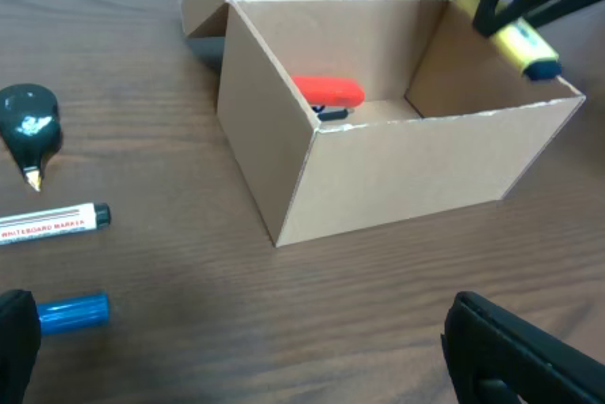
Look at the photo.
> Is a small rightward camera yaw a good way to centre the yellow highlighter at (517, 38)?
Yes.
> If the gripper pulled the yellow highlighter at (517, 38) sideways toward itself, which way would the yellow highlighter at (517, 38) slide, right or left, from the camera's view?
Left.
